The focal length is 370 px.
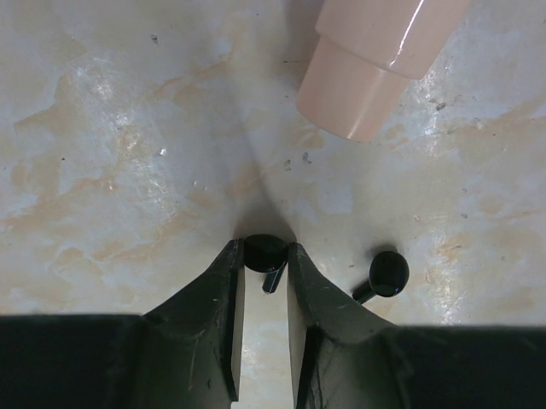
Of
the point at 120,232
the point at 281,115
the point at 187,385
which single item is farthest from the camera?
the point at 120,232

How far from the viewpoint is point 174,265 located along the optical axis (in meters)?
0.15

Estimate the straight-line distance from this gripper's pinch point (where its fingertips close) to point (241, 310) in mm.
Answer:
31

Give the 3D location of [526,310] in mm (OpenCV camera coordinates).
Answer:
(118, 49, 172)

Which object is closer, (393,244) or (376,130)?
(376,130)

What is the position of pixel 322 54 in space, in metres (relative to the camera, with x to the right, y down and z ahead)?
(0.012, -0.038, 0.093)

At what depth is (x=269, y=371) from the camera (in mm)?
196

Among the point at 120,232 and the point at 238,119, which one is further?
the point at 120,232

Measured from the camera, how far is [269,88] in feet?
0.38

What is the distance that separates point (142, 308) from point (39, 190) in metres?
0.07

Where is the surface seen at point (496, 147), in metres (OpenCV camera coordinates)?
(0.077, -0.020, 0.128)

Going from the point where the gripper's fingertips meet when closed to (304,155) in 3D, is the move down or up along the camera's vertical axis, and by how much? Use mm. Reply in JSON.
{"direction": "up", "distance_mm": 36}

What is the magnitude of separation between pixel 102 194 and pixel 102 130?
1.02 inches

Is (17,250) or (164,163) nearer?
(164,163)

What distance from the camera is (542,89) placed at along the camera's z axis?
0.12 m

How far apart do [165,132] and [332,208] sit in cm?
6.7

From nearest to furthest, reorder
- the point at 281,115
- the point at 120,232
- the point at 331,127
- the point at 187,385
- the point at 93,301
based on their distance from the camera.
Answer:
1. the point at 187,385
2. the point at 331,127
3. the point at 281,115
4. the point at 120,232
5. the point at 93,301

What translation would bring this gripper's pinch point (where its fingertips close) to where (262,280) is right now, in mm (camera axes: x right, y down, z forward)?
(-1, 14, 11)

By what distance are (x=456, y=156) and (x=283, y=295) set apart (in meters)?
0.09

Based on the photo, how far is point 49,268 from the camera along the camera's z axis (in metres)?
0.16

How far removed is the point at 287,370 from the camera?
196 millimetres

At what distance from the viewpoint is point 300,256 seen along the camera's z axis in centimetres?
12.9

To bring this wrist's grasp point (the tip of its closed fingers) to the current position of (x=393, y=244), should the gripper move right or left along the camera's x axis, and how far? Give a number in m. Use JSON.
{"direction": "right", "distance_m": 0.052}

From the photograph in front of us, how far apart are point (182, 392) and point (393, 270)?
0.354 feet

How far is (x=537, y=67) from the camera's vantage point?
0.375 feet

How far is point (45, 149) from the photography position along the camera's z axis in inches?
4.98
